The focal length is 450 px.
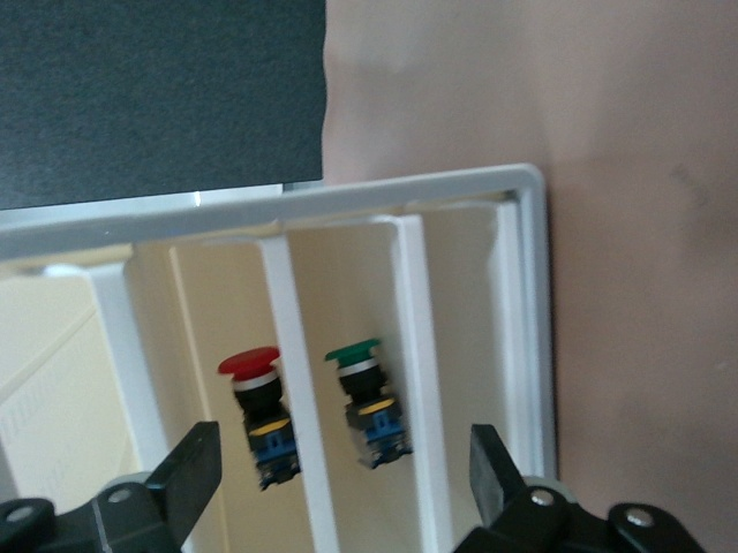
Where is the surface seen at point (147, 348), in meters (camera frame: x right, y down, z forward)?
(-0.091, 0.027, 0.179)

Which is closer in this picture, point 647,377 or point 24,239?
point 24,239

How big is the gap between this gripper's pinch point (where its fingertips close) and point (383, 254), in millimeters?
118

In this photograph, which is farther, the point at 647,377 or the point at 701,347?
the point at 647,377

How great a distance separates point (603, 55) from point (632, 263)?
3.90 inches

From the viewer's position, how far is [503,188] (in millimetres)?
239

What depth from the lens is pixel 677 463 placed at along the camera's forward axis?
208 millimetres

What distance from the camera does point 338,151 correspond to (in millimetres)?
580

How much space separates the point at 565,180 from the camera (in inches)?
9.55

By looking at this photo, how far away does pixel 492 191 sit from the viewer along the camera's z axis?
240 millimetres

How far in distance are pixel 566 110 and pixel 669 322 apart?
0.118m

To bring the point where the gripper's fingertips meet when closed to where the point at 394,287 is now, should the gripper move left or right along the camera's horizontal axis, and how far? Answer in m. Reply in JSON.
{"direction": "right", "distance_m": 0.023}

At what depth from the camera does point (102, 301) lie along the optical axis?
16.8cm

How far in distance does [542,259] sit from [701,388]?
9.8cm

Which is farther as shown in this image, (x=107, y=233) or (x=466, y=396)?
(x=466, y=396)

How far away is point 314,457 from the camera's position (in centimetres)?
22.2

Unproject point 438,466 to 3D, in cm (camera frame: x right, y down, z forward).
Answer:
(3.6, 10.1, 24.4)

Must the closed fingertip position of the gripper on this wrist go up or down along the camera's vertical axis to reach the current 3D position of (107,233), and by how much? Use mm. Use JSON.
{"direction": "up", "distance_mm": 81}

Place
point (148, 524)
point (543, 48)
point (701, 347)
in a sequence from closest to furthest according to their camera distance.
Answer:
point (148, 524)
point (701, 347)
point (543, 48)

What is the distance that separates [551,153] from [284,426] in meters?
0.220

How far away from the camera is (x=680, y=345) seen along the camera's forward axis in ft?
0.647

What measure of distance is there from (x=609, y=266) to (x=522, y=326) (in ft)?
0.202

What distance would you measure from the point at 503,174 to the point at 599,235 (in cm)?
5.8

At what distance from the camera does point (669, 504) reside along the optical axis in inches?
8.50

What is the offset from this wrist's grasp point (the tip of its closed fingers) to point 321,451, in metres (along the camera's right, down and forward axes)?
(-0.015, 0.022, 0.058)

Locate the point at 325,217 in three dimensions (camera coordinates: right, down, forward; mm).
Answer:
(-22, -30, 207)

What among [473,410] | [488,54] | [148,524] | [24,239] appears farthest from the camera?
[473,410]
